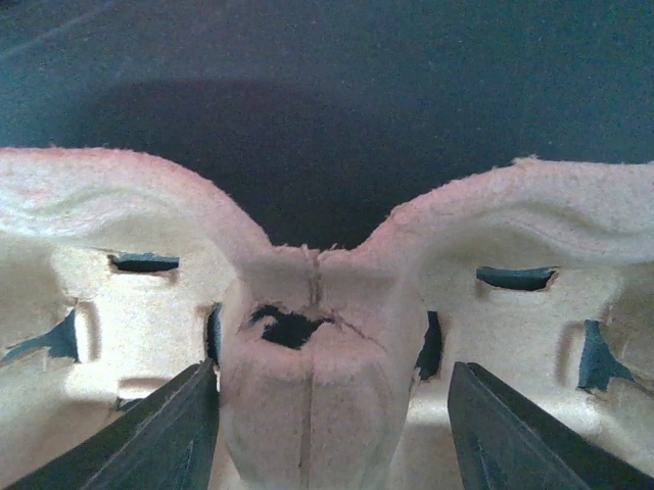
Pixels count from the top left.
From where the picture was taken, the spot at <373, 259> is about 7 cm away.
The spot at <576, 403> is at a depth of 11 cm.
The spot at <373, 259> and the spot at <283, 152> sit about 6 cm from each other.
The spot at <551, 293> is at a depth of 10 cm.
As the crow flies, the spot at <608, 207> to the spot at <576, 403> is 7 cm.
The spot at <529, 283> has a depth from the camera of 10 cm.
